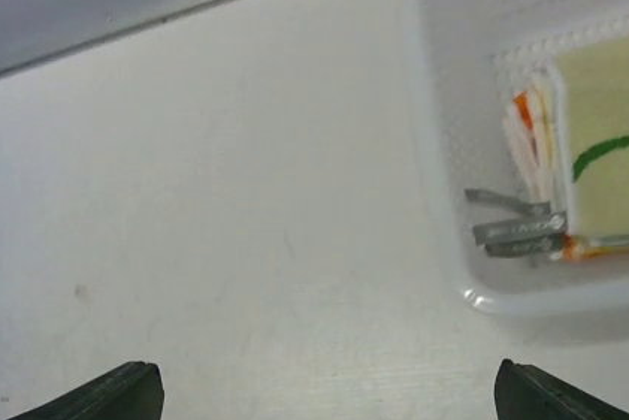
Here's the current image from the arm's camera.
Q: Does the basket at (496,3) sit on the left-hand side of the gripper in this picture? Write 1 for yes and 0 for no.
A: 0
